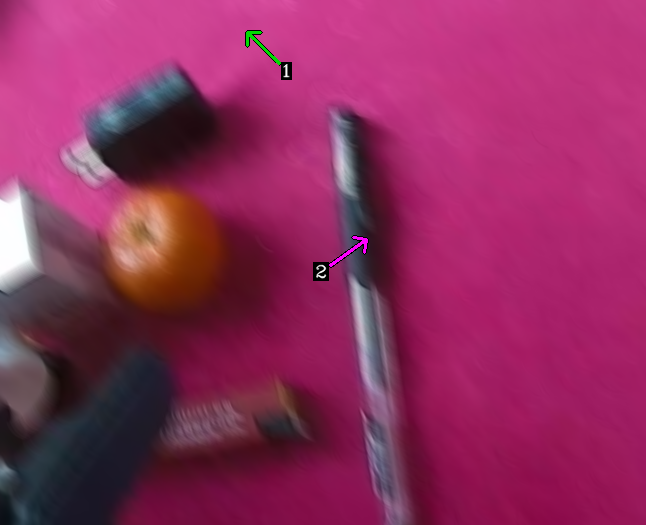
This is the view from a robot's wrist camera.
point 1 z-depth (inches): 8.4
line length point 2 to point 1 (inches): 4.1
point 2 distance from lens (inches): 6.7
